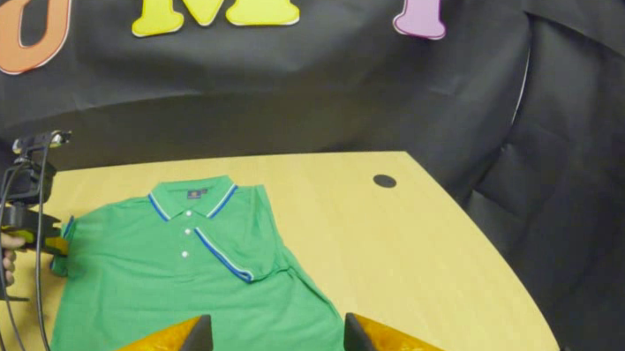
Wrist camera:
**Question:** Report the depth value at the point at 281,287. Round it. Spell it out.
**Answer:** Thirty-six centimetres.

**Question:** How far back from the lens is the point at 154,187? Round it. Spell it out.
**Answer:** Fifty-five centimetres.

**Question:** nearer the camera? the point at 468,212 or the point at 292,294
**Answer:** The point at 292,294.

**Question:** Give the depth of the point at 86,235 relative to the camera. Round it. Spell it out.
**Answer:** Thirty-nine centimetres.

